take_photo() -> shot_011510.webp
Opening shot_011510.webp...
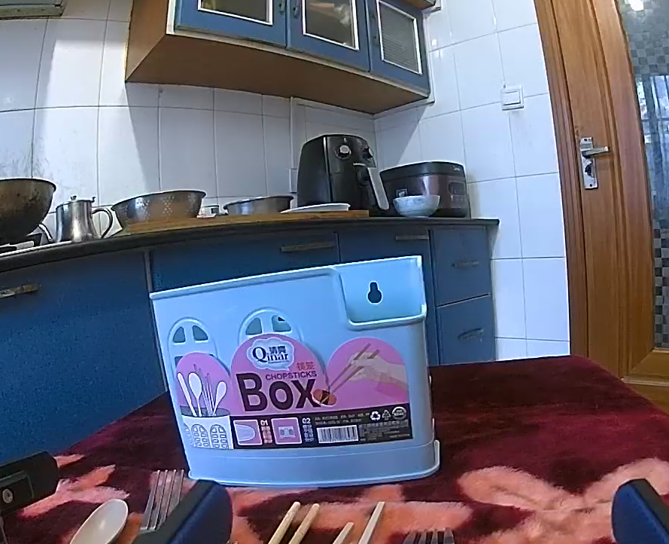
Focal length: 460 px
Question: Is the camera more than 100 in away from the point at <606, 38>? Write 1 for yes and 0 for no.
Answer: 0

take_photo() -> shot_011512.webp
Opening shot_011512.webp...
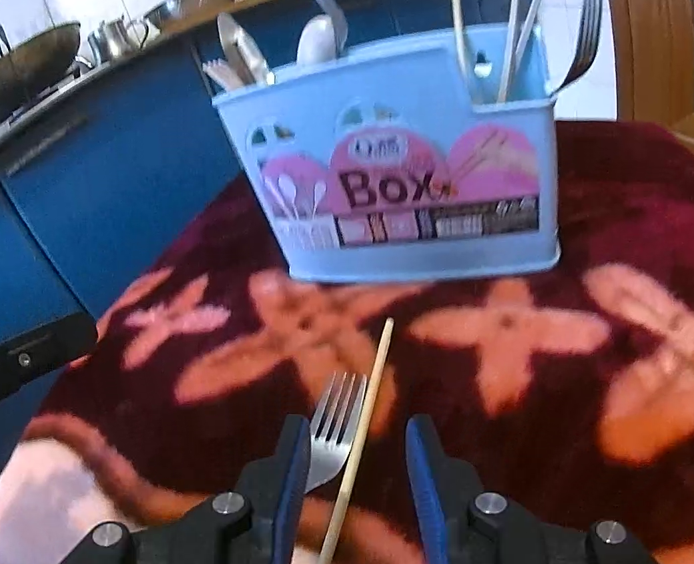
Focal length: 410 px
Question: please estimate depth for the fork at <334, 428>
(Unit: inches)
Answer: Measured from the camera, the fork at <334, 428> is 7.0 in away.

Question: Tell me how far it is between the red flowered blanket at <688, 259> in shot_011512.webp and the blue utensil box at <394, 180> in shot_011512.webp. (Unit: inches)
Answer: The straight-line distance between the red flowered blanket at <688, 259> in shot_011512.webp and the blue utensil box at <394, 180> in shot_011512.webp is 7.9 in.

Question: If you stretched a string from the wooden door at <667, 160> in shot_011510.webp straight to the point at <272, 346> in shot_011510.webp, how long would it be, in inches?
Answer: The distance of the wooden door at <667, 160> in shot_011510.webp from the point at <272, 346> in shot_011510.webp is about 57.2 in.

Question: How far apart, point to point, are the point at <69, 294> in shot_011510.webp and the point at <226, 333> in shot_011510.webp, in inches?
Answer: The vector from the point at <69, 294> in shot_011510.webp to the point at <226, 333> in shot_011510.webp has a length of 20.3 in.

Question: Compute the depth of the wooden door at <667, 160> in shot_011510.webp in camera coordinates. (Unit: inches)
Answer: From the lens, the wooden door at <667, 160> in shot_011510.webp is about 45.9 in away.

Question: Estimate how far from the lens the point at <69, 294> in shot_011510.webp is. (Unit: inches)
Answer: The distance between the camera and the point at <69, 294> in shot_011510.webp comes out to 26.0 in.

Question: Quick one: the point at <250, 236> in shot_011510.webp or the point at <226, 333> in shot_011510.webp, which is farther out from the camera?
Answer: Between the point at <226, 333> in shot_011510.webp and the point at <250, 236> in shot_011510.webp, the more distant from the lens is the point at <250, 236> in shot_011510.webp.

